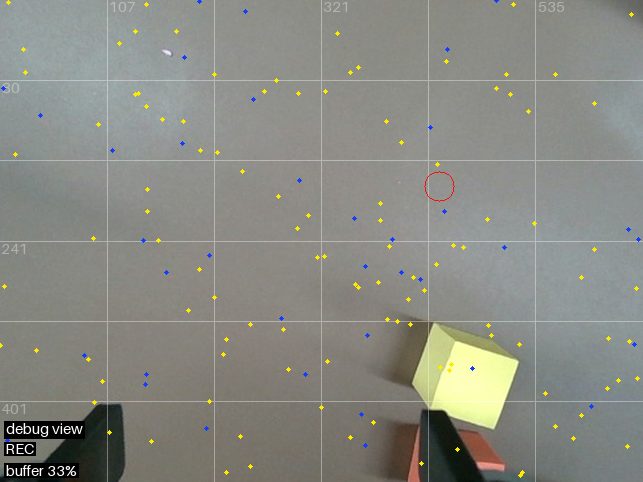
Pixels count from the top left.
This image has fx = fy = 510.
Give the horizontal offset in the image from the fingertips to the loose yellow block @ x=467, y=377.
14.6 cm to the right.
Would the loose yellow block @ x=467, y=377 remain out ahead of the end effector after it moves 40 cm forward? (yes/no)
No.
